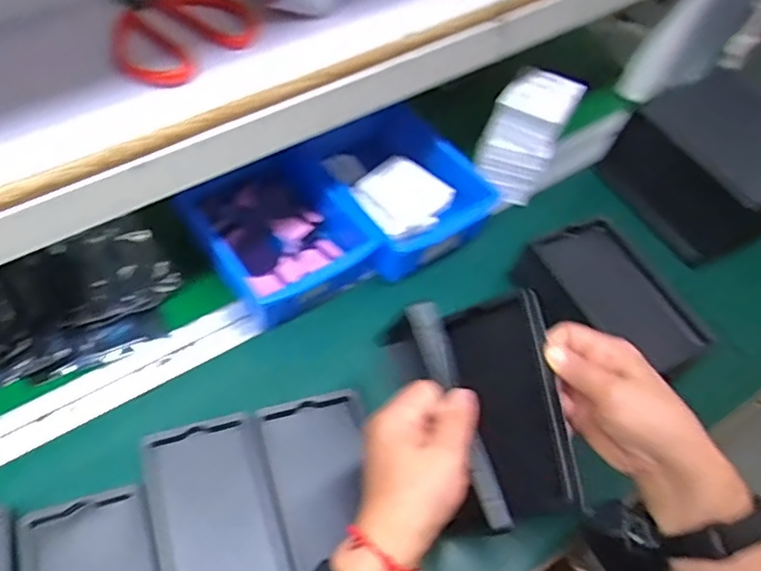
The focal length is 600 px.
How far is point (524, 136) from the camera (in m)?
0.602
